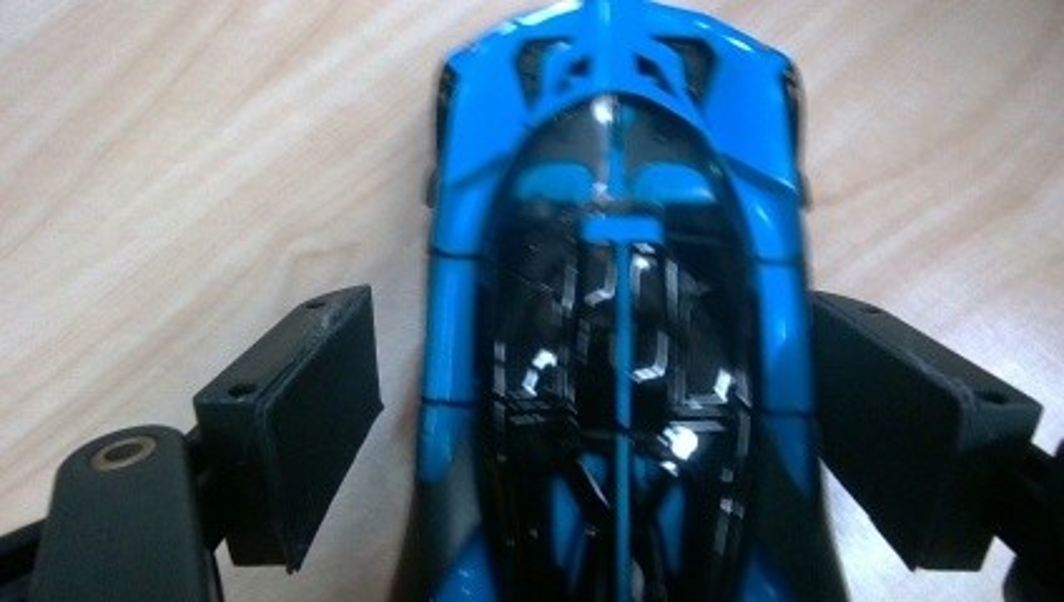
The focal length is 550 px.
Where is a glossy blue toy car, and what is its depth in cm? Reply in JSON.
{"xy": [618, 470], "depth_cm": 6.9}
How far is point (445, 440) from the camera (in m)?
0.074
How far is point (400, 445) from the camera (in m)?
0.109
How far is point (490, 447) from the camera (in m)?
0.073
